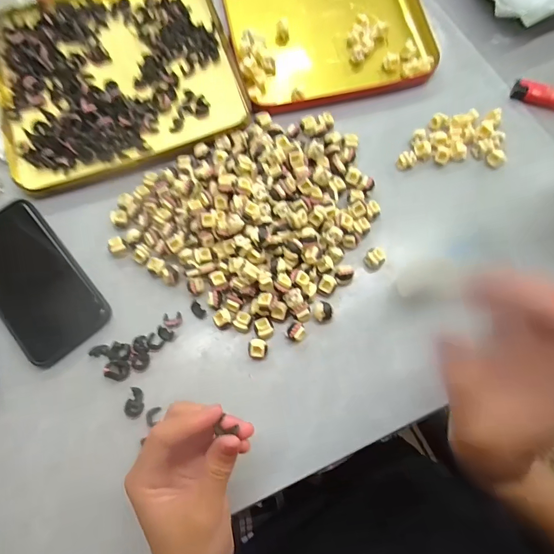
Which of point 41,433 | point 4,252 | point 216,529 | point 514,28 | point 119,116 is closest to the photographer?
point 216,529

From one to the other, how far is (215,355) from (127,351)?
7.5 centimetres

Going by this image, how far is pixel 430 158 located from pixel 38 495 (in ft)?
1.491

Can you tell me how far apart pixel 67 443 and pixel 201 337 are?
138 millimetres

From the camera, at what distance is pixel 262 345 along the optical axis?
30.5 cm

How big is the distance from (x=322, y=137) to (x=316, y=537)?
389 mm

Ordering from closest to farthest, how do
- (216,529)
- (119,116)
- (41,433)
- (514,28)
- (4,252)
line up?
(216,529) → (41,433) → (4,252) → (119,116) → (514,28)

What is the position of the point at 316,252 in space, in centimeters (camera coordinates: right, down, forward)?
(3.3, -2.0, 32.1)

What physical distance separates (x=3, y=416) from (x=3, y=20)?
0.427m

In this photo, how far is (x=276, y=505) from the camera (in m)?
0.396

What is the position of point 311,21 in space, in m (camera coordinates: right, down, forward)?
(0.037, -0.285, 0.441)

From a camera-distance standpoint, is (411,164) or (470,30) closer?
(411,164)

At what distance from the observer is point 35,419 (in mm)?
292

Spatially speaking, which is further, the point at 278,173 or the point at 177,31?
the point at 177,31

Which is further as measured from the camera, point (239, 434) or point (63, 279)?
point (63, 279)

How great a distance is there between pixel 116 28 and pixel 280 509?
1.847ft

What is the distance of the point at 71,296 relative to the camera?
1.039 feet

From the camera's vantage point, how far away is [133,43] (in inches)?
16.45

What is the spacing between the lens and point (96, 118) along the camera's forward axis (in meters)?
0.372

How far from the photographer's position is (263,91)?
40.2cm

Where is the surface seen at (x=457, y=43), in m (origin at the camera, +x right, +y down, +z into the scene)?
(0.197, -0.255, 0.441)

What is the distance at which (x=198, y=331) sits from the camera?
0.319 m

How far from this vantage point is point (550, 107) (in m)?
0.399
